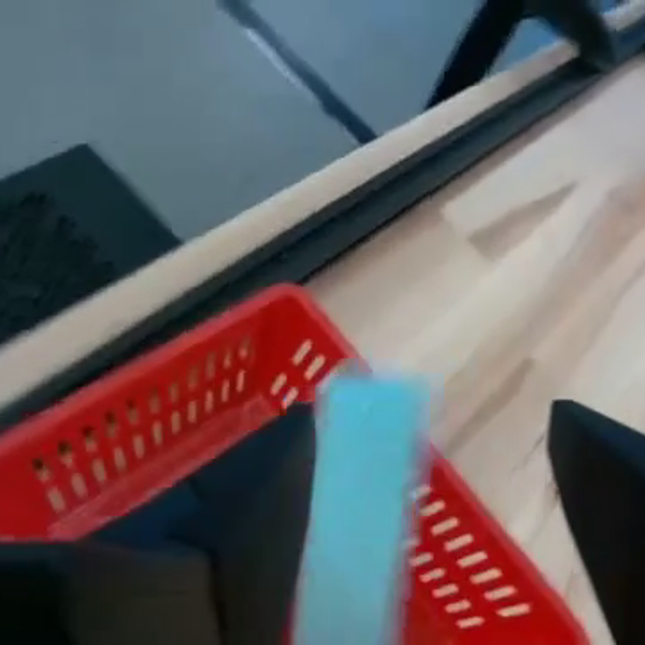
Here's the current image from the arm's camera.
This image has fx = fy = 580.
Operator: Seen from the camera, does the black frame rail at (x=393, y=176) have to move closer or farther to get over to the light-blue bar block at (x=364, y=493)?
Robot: closer
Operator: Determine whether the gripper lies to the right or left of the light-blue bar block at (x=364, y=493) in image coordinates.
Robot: right
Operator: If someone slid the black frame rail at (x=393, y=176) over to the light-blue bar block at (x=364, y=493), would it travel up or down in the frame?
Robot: down
